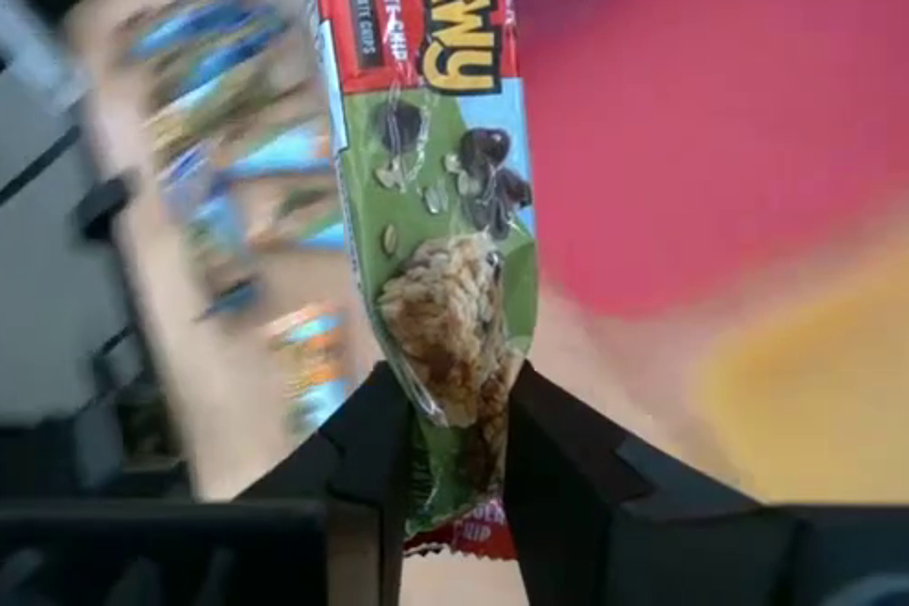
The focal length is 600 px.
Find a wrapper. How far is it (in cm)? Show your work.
Position in the image: (410, 0)
Endpoints: (350, 241), (532, 216)
Apparent size = √((532 - 350)² + (241 - 216)²) = 184 px
Real size ≈ 2.8 cm
Distance from the camera = focal length · real size / apparent size = 600 · 2.8 / 184 = 9.1 cm
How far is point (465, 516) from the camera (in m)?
0.094
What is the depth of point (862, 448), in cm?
22.4
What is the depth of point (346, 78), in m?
0.083
